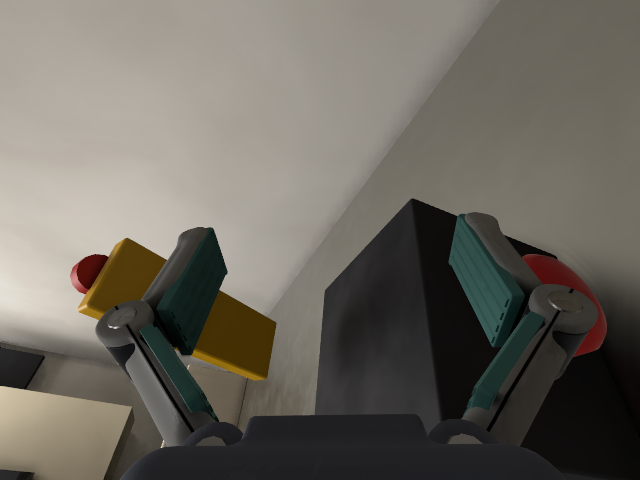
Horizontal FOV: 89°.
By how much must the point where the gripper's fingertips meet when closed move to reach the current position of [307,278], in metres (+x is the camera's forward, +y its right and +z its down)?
(0.738, -0.040, 0.102)

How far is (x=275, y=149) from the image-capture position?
0.686 metres

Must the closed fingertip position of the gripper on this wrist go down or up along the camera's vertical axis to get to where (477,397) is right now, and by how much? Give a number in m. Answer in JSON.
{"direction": "down", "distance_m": 0.033}

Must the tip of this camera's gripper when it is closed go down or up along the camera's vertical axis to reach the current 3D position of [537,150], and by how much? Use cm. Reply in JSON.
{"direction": "up", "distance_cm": 8.2}

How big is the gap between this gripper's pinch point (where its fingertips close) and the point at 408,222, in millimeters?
84

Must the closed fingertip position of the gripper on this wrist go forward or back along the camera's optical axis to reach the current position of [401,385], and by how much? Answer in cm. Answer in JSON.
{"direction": "forward", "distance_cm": 2.4}

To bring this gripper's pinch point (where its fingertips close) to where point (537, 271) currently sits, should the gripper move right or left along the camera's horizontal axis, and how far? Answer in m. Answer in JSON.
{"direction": "right", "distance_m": 0.099}

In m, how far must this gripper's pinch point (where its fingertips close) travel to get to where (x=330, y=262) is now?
0.602

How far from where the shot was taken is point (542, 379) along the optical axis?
0.078 meters

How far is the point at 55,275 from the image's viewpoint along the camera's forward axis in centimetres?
121.0

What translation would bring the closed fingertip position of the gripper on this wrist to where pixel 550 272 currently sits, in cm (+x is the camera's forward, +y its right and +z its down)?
(2.0, 10.5, 1.4)

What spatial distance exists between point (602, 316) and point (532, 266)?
39 millimetres

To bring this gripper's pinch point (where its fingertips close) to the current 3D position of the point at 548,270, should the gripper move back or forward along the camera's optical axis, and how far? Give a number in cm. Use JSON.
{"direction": "forward", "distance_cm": 2.1}

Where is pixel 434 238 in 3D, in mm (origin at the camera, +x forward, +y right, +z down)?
(195, 69, -1)

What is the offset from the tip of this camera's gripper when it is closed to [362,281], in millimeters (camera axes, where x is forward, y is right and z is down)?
(103, 25, 29)

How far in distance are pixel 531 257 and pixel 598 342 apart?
4.6 centimetres

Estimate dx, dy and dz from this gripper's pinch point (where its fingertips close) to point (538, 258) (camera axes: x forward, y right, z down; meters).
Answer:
(0.028, 0.105, 0.008)

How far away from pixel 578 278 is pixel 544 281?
0.087 feet

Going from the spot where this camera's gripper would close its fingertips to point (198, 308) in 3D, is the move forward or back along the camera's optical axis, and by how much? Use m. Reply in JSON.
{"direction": "back", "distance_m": 0.021}

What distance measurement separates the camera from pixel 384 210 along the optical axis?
0.553 metres
